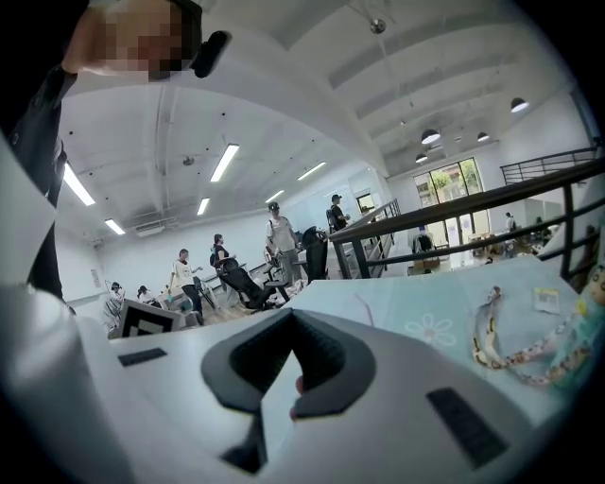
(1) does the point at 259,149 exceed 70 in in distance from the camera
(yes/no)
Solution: Yes
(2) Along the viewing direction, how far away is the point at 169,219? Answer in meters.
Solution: 3.874 m
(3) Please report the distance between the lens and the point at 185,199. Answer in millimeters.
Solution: 4083 mm
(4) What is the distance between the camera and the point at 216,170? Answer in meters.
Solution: 2.393 m
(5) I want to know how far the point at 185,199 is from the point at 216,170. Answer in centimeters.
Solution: 285.2 cm
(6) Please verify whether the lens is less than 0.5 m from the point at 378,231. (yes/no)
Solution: No
